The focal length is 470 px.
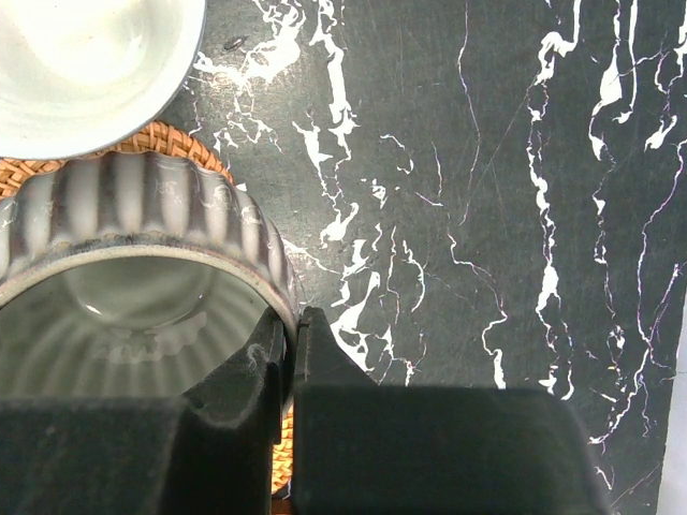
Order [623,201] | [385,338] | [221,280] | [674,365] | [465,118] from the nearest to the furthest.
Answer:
[221,280] → [465,118] → [385,338] → [623,201] → [674,365]

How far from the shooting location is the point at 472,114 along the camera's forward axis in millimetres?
221

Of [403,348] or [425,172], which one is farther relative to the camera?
[403,348]

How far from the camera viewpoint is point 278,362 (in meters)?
0.098

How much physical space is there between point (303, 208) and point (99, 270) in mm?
90

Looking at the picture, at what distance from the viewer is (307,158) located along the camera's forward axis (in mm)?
201

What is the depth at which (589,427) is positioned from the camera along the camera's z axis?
0.333m

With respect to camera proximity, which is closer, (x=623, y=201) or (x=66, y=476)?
(x=66, y=476)

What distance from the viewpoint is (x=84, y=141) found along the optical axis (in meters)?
0.090

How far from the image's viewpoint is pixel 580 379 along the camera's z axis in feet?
1.022

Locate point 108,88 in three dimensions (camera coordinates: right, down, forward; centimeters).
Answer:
(-8.3, -6.0, 16.0)

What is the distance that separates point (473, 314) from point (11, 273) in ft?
0.728

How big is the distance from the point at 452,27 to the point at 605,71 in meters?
0.091

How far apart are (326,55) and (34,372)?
0.155 metres

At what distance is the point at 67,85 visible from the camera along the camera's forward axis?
0.506 feet

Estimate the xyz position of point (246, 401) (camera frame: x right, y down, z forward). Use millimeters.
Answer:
(-16, 23, 74)

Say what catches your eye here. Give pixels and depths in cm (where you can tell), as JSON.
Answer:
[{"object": "orange woven coaster", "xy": [175, 142], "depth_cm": 17.6}, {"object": "white cup", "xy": [25, 60], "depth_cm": 14.4}, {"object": "ribbed grey cup", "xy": [117, 267]}]

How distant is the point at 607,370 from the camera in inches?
12.53
